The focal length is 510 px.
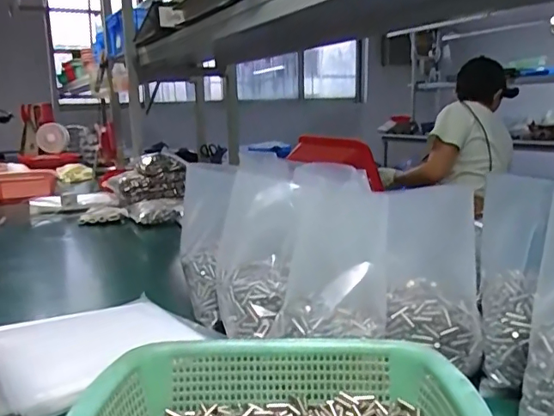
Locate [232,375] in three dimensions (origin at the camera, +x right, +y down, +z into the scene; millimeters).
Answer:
(-43, 162, 498)

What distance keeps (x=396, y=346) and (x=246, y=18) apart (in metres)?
0.64

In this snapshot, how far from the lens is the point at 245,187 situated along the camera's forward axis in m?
0.69

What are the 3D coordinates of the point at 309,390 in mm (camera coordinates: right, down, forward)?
(31, 176, 495)

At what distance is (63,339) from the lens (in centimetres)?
58.2

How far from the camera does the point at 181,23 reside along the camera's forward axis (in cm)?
112.6

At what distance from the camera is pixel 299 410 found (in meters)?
0.48

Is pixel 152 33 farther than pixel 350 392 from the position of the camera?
Yes

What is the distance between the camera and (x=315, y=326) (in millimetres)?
527

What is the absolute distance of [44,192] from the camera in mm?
1712

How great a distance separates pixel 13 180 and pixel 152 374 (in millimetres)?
1493

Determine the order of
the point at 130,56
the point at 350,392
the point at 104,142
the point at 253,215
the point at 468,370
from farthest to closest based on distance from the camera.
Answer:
1. the point at 104,142
2. the point at 130,56
3. the point at 253,215
4. the point at 468,370
5. the point at 350,392

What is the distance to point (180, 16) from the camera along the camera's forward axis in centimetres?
110.6

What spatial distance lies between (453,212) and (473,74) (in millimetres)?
1369

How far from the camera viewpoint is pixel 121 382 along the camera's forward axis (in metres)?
0.45

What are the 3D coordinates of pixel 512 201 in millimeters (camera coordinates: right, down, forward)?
(252, -7, 550)

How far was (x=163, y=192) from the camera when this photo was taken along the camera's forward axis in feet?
5.03

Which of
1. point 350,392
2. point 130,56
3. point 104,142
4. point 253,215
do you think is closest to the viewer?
point 350,392

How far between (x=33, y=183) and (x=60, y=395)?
139.0 centimetres

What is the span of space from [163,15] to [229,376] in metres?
0.90

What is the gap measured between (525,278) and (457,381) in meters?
0.17

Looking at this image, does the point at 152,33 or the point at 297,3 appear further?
the point at 152,33

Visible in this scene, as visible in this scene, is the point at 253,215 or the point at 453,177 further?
the point at 453,177
